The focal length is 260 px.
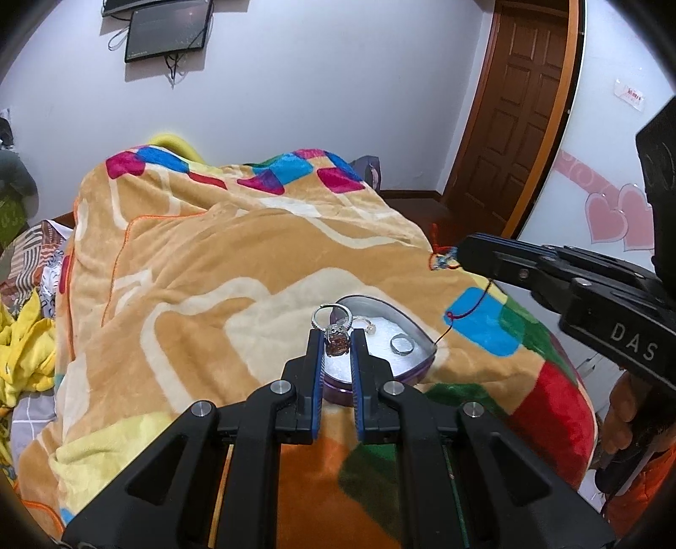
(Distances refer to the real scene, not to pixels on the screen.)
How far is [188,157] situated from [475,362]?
4.584 ft

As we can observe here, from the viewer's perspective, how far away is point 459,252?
121 millimetres

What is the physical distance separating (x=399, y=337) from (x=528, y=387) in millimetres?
152

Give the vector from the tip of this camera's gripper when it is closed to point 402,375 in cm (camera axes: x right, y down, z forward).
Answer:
(4.7, 4.1, 4.7)

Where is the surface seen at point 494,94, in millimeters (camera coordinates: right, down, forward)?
(1154, -1321, 1333)

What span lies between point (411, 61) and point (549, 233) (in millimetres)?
1328

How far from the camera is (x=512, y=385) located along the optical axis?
0.193 m

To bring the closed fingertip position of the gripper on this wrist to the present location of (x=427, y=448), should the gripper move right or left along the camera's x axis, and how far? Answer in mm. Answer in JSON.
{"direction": "right", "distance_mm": 22}

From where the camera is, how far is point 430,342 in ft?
0.671

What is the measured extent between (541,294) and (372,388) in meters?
0.078

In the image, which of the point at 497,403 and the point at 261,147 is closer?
the point at 497,403

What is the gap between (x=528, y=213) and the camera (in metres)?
0.932

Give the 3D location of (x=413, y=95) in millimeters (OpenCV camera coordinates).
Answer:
(505, -1201, 1412)

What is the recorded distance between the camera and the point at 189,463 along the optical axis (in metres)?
0.043

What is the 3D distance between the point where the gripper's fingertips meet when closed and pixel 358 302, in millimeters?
117

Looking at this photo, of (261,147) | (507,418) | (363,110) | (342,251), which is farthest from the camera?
(363,110)

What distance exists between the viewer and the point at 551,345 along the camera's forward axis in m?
0.259

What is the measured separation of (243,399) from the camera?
17.5cm

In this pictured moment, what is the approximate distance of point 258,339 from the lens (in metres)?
0.217

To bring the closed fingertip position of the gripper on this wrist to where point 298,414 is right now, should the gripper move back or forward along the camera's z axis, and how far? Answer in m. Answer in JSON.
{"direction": "back", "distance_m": 0.061}

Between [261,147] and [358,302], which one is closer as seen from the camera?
[358,302]

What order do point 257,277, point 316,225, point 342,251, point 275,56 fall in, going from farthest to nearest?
point 275,56, point 316,225, point 342,251, point 257,277

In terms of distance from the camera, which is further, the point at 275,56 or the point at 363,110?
the point at 363,110

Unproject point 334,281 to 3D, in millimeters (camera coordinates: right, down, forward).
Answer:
(-5, 9, 287)

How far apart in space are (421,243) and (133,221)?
0.602 meters

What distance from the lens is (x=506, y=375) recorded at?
0.669 feet

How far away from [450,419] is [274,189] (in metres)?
0.666
